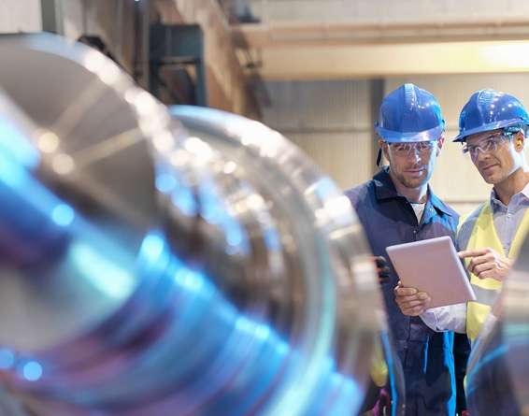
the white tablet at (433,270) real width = 0.16 metres.
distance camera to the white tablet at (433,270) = 3.62 metres.
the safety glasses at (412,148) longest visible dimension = 0.15 metres.
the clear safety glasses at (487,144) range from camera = 4.20 metres.
